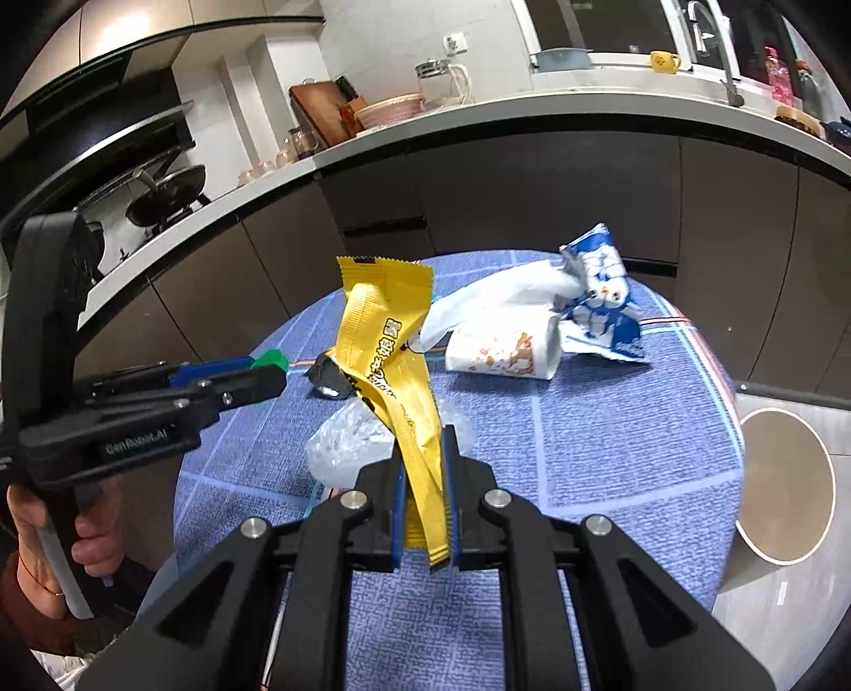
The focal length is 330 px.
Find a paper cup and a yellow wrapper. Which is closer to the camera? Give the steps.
Paper cup: at (503, 348), depth ≈ 24.5 cm
Yellow wrapper: at (391, 340), depth ≈ 12.9 cm
Compare the depths: 12.9 < 24.5
Closer to the camera: yellow wrapper
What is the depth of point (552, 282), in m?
0.255
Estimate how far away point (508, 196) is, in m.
0.722
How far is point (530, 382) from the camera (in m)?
0.258
